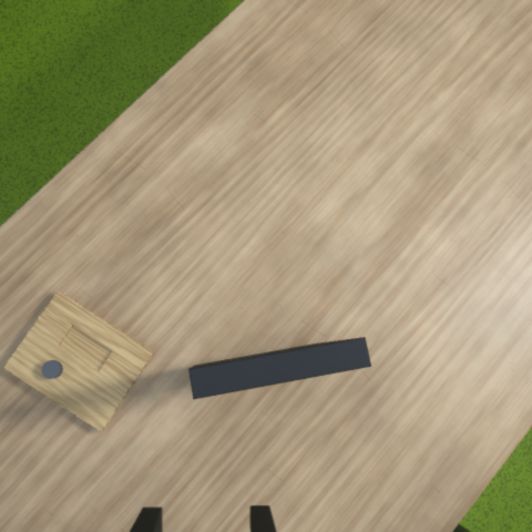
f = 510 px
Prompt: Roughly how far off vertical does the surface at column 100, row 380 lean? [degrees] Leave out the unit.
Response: 90

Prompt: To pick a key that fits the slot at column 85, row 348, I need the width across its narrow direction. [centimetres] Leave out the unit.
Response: 2.2

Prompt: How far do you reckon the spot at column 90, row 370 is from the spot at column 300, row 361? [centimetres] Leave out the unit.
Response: 22.6

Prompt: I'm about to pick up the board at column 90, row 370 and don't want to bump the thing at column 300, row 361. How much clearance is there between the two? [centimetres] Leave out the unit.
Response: 4.0

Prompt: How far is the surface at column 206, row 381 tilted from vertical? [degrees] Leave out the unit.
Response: 90

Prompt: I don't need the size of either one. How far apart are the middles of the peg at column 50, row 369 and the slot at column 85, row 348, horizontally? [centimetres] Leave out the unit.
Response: 3.4

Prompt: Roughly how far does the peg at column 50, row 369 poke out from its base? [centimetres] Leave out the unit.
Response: 1.0

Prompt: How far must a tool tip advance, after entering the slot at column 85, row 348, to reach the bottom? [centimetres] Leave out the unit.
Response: 0.4

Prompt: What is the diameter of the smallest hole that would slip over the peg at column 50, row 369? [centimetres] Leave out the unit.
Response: 1.6

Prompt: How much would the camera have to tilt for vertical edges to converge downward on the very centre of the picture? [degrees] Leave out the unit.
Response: 12

